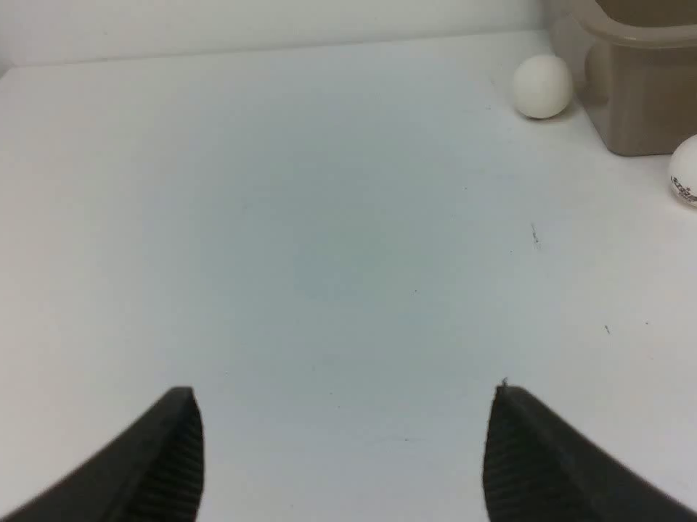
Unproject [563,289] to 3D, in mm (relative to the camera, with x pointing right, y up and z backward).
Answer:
(109, -15, -335)

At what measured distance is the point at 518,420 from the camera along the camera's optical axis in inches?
4.01

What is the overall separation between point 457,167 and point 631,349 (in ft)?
0.55

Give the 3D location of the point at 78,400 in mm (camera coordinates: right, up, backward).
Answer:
(-124, -64, -299)

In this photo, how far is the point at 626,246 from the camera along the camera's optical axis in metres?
0.36

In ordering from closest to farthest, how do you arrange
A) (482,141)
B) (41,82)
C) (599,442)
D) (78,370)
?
(599,442)
(78,370)
(482,141)
(41,82)

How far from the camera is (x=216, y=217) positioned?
15.55 inches

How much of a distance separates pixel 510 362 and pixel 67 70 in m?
0.46

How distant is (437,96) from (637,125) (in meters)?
0.15

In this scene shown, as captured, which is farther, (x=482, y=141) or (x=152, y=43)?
(x=152, y=43)

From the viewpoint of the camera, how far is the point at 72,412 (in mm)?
294

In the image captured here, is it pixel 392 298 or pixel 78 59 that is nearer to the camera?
pixel 392 298

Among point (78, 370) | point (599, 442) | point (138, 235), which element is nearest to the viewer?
point (599, 442)

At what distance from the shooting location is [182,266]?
36.4cm

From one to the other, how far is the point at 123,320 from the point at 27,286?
67mm

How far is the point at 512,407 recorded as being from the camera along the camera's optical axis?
10.6 centimetres

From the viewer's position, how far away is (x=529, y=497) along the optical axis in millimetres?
98

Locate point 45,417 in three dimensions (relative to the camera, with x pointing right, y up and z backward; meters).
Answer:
(-0.136, -0.071, -0.292)

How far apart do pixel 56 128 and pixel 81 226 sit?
13.4 cm

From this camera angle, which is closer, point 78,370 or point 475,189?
point 78,370

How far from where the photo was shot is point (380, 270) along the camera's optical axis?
13.91 inches

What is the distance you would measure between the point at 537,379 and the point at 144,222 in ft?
0.80

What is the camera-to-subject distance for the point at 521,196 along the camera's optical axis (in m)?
0.39
